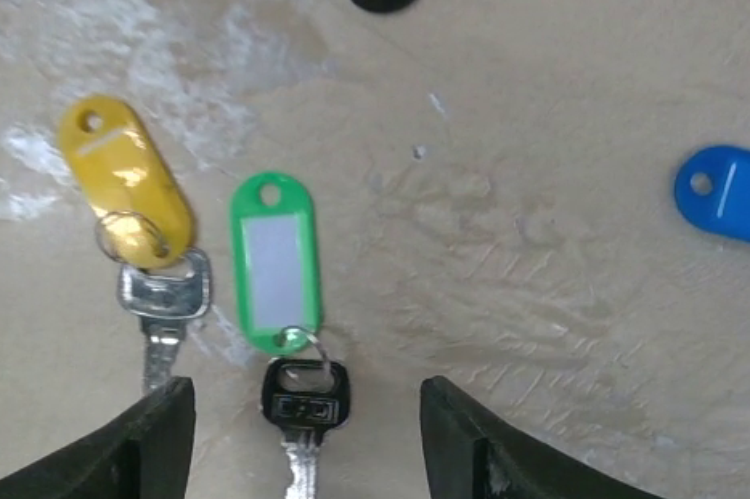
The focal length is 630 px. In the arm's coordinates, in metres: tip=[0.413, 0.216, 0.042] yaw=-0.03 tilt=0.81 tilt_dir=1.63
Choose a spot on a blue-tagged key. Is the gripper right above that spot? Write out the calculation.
Blue-tagged key: at (744, 194)
Spot straight below the gripper: (315, 372)
Offset right in the image ≈ 0.107 m
Offset up in the image ≈ 0.047 m
Image right, in the arm's axes = (cos(yaw), sin(yaw)) = (cos(-0.03), sin(-0.03)) = (1.000, -0.030)
Image up, in the arm's axes = (-sin(yaw), cos(yaw)) = (0.030, 1.000)
Move = offset right × image right + offset up × image up = 0.107 × (1.000, -0.030) + 0.047 × (0.030, 1.000) = (0.108, 0.044) m
Goal = tip + move = (0.413, 0.216) + (0.108, 0.044) = (0.521, 0.260) m
Distance to move = √(0.108² + 0.044²) = 0.117 m
Lined up (within 0.02 m)? 0.117 ≥ 0.02, so no
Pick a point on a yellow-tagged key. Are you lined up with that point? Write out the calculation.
Yellow-tagged key: at (130, 190)
Spot straight below the gripper: (315, 372)
Offset right in the image ≈ -0.049 m
Offset up in the image ≈ 0.050 m
Image right, in the arm's axes = (cos(yaw), sin(yaw)) = (cos(-0.03), sin(-0.03)) = (1.000, -0.030)
Image up, in the arm's axes = (-sin(yaw), cos(yaw)) = (0.030, 1.000)
Move = offset right × image right + offset up × image up = -0.049 × (1.000, -0.030) + 0.050 × (0.030, 1.000) = (-0.048, 0.051) m
Goal = tip + move = (0.413, 0.216) + (-0.048, 0.051) = (0.365, 0.267) m
Distance to move = √((-0.048)² + 0.051²) = 0.070 m
Lined up (within 0.02 m)? 0.070 ≥ 0.02, so no
